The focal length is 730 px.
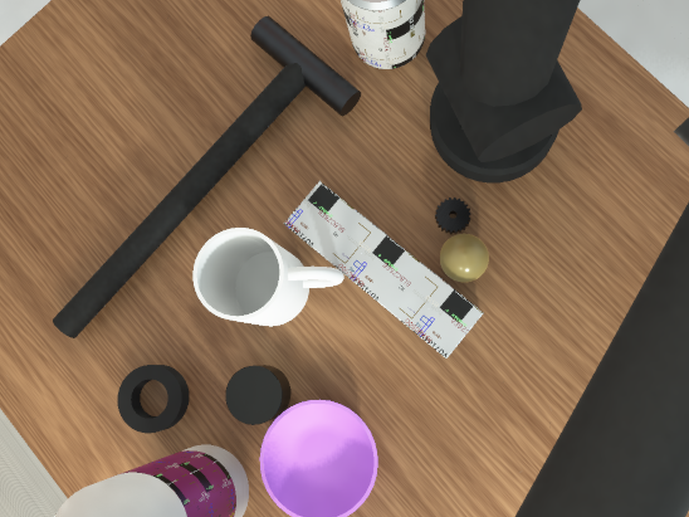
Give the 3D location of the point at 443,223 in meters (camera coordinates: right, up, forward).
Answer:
(0.083, 0.030, 0.614)

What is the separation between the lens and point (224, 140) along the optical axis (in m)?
0.633

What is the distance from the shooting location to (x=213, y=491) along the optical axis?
53.1cm

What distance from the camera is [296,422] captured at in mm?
608

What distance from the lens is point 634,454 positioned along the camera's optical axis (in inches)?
9.25

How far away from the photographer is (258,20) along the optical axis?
0.671 meters

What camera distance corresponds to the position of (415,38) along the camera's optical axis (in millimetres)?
608

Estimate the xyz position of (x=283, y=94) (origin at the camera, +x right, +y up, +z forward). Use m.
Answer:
(-0.053, 0.142, 0.634)

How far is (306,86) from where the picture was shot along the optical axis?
25.31 inches

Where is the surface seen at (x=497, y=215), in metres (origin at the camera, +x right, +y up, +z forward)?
(0.129, 0.036, 0.621)

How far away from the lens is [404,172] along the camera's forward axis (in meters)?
0.636

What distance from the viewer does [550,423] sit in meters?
0.594
